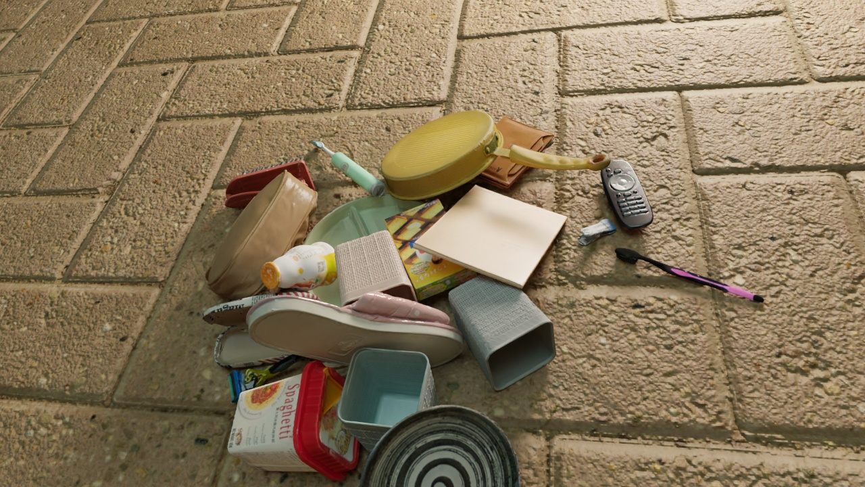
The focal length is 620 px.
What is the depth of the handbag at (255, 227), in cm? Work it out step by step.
Edges: (305, 183), (214, 293)
Actual span across the view ≈ 21.0 cm
Span in pixels = √((305 − 214)² + (293 − 183)²) = 143 px
Depth = focal length × actual span / span in pixels = 620 × 21.0 / 143 = 91.0 cm
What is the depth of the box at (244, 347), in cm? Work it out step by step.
Edges: (203, 317), (318, 299)
Actual span across the view ≈ 15.7 cm
Span in pixels = √((318 − 203)² + (317 − 299)²) = 116 px
Depth = focal length × actual span / span in pixels = 620 × 15.7 / 116 = 83.9 cm
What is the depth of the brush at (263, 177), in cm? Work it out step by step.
Edges: (225, 196), (309, 173)
Actual span across the view ≈ 14.4 cm
Span in pixels = √((309 − 225)² + (196 − 173)²) = 87 px
Depth = focal length × actual span / span in pixels = 620 × 14.4 / 87 = 102.6 cm
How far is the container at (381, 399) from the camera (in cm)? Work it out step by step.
Edges: (370, 348), (370, 451)
Actual span across the view ≈ 11.8 cm
Span in pixels = 451 − 348 = 103 px
Depth = focal length × actual span / span in pixels = 620 × 11.8 / 103 = 71.0 cm
